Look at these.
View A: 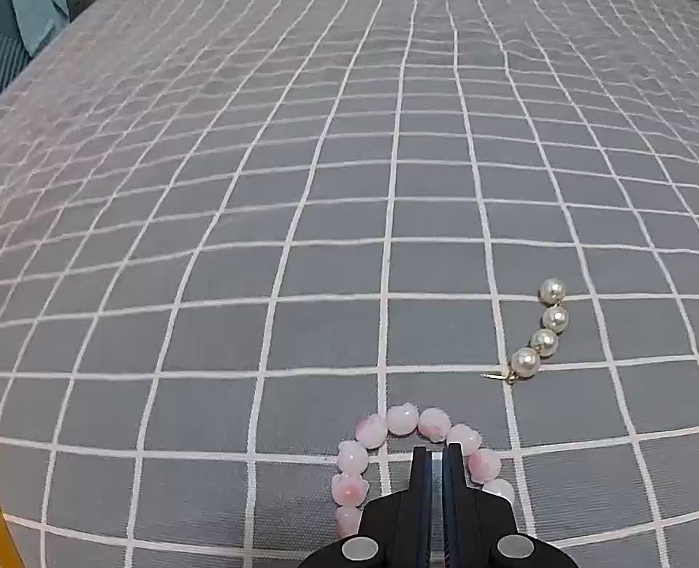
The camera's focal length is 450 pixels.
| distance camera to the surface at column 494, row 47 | 42.9 cm |
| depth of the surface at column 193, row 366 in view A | 18.5 cm |
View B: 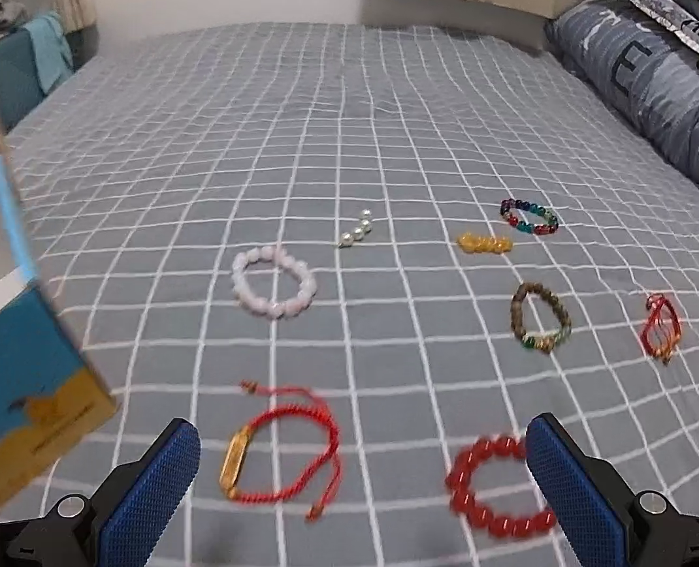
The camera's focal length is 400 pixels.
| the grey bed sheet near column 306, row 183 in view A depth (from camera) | 26.6 cm |
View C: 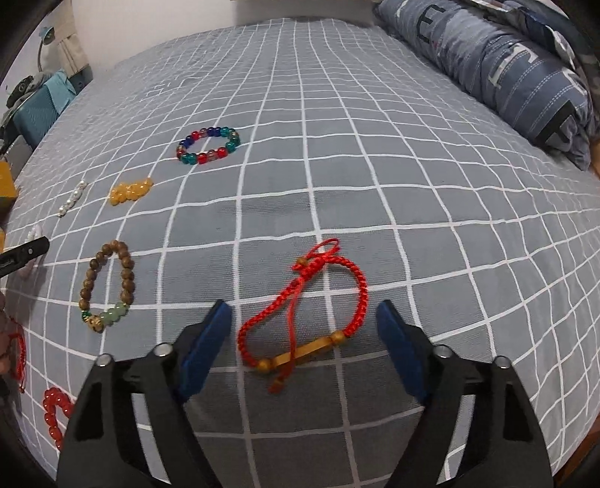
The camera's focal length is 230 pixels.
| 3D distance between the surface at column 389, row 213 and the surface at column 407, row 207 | 1.7 cm |
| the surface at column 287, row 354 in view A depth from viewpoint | 18.5 cm |
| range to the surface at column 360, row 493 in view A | 14.1 cm |
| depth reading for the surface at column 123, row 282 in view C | 11.2 cm |
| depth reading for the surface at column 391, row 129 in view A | 30.6 cm |
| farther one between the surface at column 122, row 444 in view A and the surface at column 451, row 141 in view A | The surface at column 451, row 141 in view A |
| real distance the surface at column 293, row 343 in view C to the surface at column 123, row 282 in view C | 11.2 cm |
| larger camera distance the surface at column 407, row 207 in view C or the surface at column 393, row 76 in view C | The surface at column 393, row 76 in view C |
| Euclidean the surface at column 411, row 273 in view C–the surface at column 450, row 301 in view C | 3.2 cm |
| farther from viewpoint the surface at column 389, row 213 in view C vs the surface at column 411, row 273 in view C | The surface at column 389, row 213 in view C |
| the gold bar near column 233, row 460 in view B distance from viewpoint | 19.5 cm |
